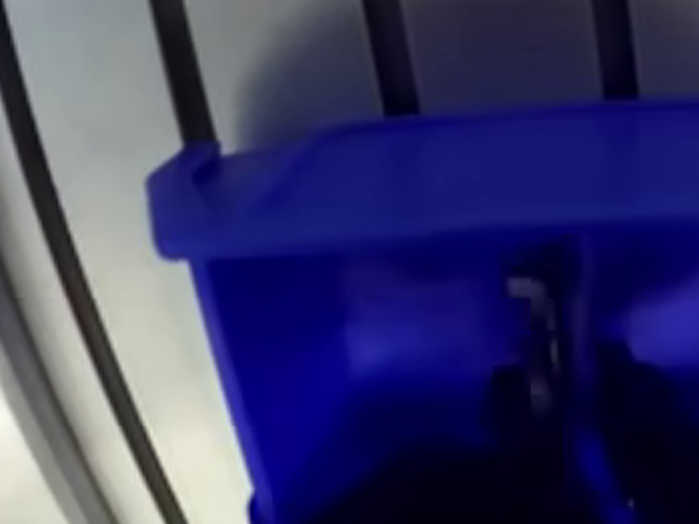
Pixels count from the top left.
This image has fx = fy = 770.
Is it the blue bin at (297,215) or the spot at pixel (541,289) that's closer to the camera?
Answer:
blue bin at (297,215)
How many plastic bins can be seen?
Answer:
There is one plastic bin.
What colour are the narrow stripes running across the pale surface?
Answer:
Black or very dark
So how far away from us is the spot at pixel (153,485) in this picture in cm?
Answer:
23.7
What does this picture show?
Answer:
A blurry close-up of an open blue plastic bin against a pale surface crossed by dark stripes, with a small greyish object inside the bin.
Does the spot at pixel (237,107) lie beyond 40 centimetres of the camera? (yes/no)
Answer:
No
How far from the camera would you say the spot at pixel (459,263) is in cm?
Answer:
18.3
